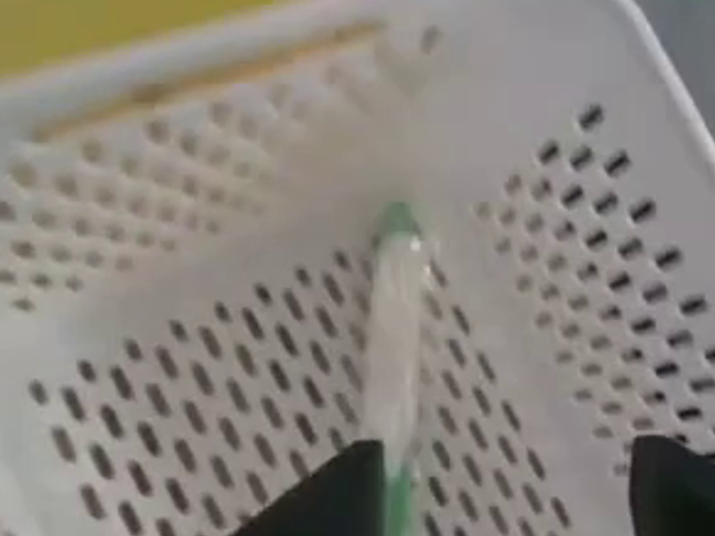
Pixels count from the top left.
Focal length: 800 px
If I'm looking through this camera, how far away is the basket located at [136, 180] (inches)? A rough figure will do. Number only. 6
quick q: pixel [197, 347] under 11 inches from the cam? Yes
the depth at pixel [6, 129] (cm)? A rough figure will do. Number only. 12
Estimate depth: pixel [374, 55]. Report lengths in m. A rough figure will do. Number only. 0.15
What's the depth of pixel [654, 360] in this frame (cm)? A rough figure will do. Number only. 18
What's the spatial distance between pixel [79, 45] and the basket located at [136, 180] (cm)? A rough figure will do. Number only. 4
